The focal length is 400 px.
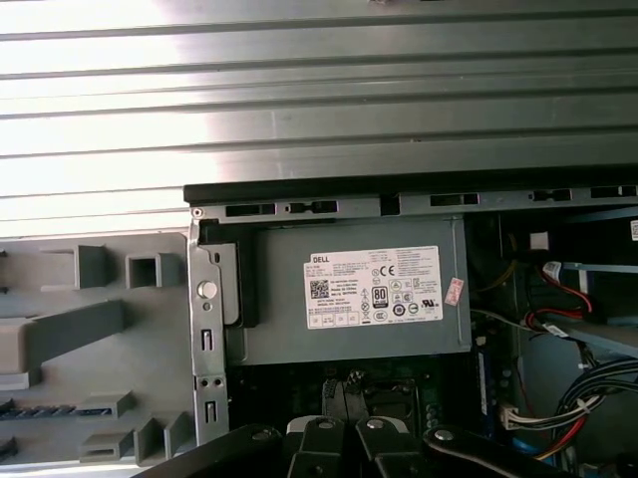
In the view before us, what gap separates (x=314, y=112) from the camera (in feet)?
1.266

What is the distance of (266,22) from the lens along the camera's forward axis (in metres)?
0.388

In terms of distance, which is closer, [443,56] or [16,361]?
[16,361]

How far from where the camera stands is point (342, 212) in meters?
0.215

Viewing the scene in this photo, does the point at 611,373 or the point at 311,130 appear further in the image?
the point at 311,130

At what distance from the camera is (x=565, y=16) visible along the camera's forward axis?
0.394 meters

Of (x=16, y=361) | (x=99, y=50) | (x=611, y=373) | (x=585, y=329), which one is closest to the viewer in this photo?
(x=16, y=361)

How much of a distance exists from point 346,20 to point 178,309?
0.327 m

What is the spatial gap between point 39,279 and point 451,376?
39.6 centimetres

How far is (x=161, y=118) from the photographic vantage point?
383 millimetres

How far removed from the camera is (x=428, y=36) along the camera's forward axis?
391 mm

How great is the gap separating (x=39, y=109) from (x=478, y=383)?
19.23 inches

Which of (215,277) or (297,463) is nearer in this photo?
(297,463)

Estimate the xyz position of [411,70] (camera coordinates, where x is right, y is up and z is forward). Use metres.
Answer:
(0.093, 0.173, 0.389)

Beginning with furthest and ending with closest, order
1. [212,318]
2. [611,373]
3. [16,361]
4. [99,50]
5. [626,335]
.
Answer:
[99,50] > [611,373] > [626,335] > [16,361] > [212,318]

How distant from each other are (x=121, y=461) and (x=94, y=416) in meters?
0.048

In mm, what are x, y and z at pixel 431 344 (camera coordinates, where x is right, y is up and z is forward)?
(64, -57, 224)

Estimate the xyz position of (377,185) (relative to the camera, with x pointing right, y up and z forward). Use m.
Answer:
(0.032, 0.032, 0.213)

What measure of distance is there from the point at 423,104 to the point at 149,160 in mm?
274

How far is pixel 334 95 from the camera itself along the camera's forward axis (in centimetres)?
38.7

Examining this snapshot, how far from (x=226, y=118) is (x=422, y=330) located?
27.7 cm

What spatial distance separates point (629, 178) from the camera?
21.9 centimetres

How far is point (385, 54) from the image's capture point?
38.9 centimetres
